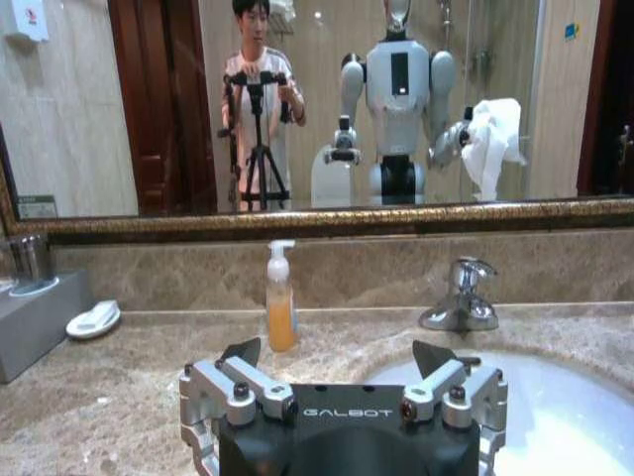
What distance separates pixel <75, 114> from the camera, in cm? The depth is 106.5 cm.
From the camera's point of view, which is nearer: pixel <305, 134> or pixel <71, 57>? Pixel <71, 57>, by the look of it.
How far is pixel <432, 425> located from pixel <75, 114>, in cm? Approximately 133.5 cm.
I need to know if pixel <237, 246> is closer than 34 cm to the camera. Answer yes or no. No.
Of pixel <318, 120> and pixel <125, 364>, which has the smaller depth? I'd say pixel <125, 364>.
Find out if pixel <432, 425> is farther than 5 cm from the camera
Answer yes or no. Yes.
In three-dimensional space, how far apart are pixel <237, 246> and pixel <305, 134>, in cm? They're about 232.0 cm apart.
